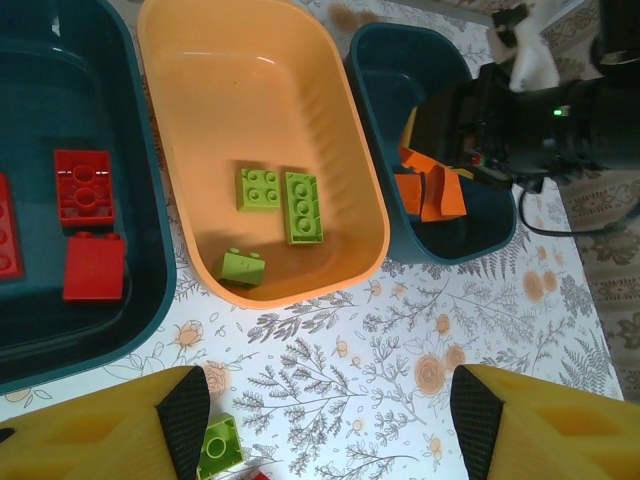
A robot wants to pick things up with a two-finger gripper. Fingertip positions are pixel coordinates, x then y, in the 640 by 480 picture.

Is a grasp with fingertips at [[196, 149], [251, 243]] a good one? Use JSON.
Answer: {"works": false, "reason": "slips"}

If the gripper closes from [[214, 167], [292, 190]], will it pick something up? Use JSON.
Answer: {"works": true}

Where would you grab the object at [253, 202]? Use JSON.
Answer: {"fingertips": [[249, 165], [256, 222]]}

